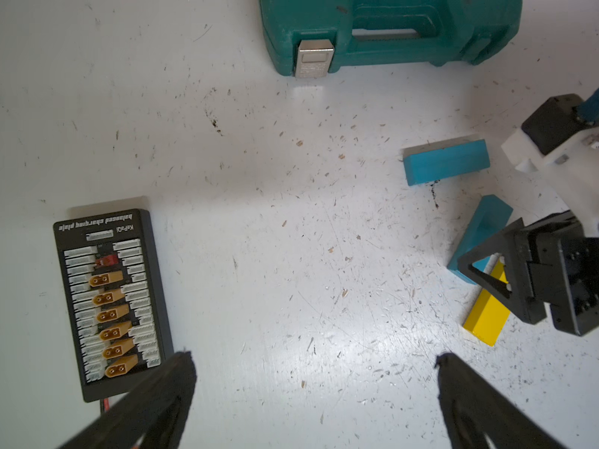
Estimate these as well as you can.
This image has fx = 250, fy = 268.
1. Do we move right or left to line up with the black charging board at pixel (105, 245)? Tell me briefly.
Left, judging by the image.
2. What is the forward (approach-axis) distance from the jaw tips to the blue block at pixel (437, 164)? No need to be exact. Tell me briefly.
The blue block at pixel (437, 164): 20 cm.
3. How far is the yellow block at pixel (487, 318) laterally from where the fingertips are? No need to be exact. Tell me briefly.
Something like 18 cm to the right.
4. Could you work out how far sideways the hand must move to line up with the blue block at pixel (437, 164)? No need to be exact. Tell me briefly.
Just about 13 cm to the right.
